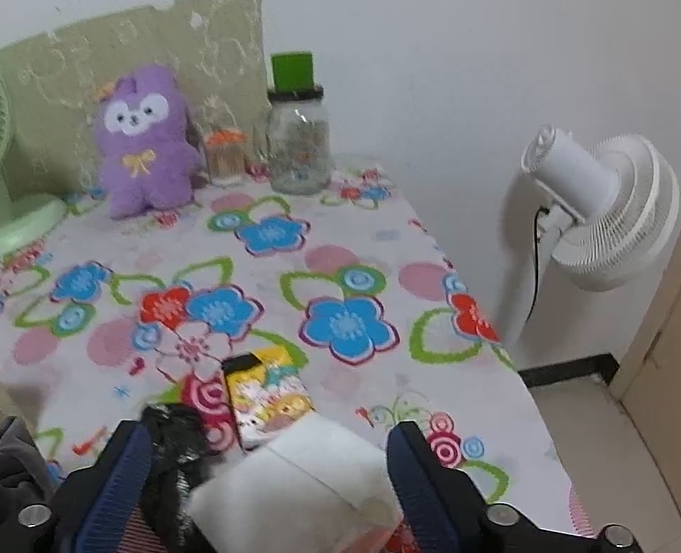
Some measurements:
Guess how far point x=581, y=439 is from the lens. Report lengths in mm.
1070 millimetres.
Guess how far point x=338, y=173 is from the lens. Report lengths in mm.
630 millimetres.
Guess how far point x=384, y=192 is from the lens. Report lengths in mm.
574 millimetres.
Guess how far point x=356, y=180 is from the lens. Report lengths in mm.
609 millimetres.
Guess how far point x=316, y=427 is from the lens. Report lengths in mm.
211 millimetres.
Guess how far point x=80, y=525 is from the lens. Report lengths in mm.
60 millimetres.
